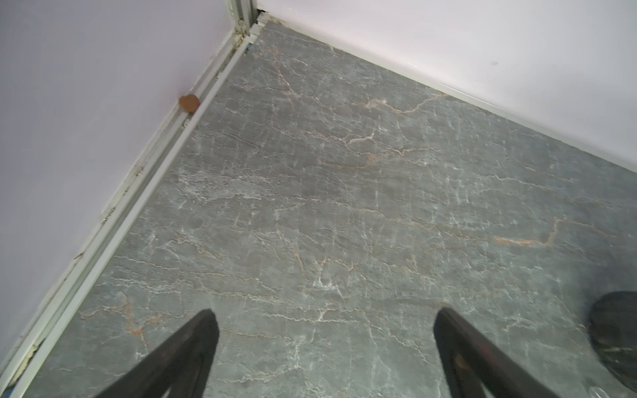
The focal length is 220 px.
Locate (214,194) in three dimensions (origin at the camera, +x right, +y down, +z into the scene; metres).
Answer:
(-0.121, -0.002, 0.256)

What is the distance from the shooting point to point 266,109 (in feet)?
0.982

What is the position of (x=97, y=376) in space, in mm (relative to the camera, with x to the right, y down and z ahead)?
(-194, 146, 194)

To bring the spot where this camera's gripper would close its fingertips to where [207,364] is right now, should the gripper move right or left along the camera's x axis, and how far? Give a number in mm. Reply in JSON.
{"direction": "left", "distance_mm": 45}

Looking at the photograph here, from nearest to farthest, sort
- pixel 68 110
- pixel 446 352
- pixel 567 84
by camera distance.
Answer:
1. pixel 446 352
2. pixel 68 110
3. pixel 567 84

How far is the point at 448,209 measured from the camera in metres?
0.287

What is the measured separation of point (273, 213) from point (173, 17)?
0.248 meters

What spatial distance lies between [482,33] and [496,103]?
0.112m

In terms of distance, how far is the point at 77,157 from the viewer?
21.1cm

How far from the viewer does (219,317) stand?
219 millimetres

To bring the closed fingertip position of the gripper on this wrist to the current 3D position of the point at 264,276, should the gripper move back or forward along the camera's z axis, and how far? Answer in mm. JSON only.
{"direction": "forward", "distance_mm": 140}

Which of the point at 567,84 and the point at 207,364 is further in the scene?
the point at 567,84

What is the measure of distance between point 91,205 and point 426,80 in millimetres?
461

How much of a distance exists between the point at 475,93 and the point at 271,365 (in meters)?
0.458

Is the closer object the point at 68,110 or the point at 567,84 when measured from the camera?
the point at 68,110

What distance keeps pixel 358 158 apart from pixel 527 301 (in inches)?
10.01

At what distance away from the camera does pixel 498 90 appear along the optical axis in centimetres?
35.4

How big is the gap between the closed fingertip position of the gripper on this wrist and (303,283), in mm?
148

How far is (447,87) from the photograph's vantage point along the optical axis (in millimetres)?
355

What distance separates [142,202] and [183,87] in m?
0.157

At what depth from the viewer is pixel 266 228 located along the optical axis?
0.823ft

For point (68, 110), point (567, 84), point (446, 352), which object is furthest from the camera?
point (567, 84)

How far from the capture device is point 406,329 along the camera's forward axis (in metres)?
0.236

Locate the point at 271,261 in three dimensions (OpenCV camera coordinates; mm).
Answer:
(-54, 66, 241)

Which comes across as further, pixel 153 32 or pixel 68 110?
pixel 153 32

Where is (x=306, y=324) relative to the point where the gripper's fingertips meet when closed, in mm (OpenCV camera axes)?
(-15, 71, 131)

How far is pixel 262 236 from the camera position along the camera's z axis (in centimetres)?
24.8
